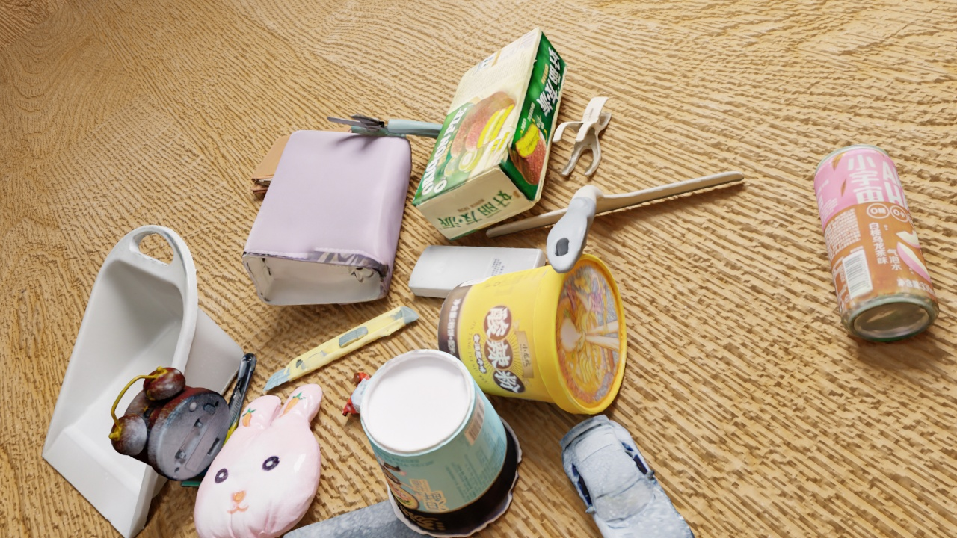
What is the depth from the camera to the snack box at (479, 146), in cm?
72.3
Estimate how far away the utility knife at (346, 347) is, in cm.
68.4
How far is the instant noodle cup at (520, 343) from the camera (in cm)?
53.9
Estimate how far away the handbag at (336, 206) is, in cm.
74.7
